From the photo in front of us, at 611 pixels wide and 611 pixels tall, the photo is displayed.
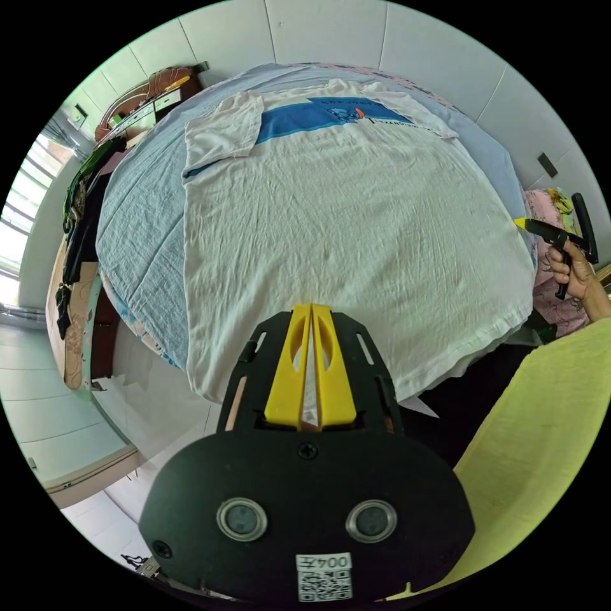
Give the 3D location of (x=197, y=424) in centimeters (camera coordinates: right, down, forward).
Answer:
(-73.1, 75.5, 91.8)

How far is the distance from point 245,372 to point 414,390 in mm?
160

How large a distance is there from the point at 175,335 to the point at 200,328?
4.1 centimetres

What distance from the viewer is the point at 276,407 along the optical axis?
0.063 metres

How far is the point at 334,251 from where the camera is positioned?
0.181m

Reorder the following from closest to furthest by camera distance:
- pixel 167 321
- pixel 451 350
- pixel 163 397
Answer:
pixel 451 350
pixel 167 321
pixel 163 397

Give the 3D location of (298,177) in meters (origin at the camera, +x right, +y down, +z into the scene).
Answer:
(-0.012, -0.173, 0.194)

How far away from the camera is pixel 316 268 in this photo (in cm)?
18.0

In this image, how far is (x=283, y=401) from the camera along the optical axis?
6.4cm

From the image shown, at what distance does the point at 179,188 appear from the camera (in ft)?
0.683

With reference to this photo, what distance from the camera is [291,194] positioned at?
0.628ft

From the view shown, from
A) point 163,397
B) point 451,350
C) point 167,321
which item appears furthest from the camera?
point 163,397

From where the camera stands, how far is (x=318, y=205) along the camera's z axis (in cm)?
18.8

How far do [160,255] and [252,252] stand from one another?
145 millimetres

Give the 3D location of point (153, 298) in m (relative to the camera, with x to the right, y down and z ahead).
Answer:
(-0.203, -0.017, 0.185)

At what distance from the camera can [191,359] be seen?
167 millimetres

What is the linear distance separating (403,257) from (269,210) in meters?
0.162

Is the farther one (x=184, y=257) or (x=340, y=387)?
(x=184, y=257)

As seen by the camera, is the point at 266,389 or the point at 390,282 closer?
the point at 266,389

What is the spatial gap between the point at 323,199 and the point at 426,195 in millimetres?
147

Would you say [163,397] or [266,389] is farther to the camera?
[163,397]

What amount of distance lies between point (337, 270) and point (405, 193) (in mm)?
149

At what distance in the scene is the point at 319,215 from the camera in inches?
7.33
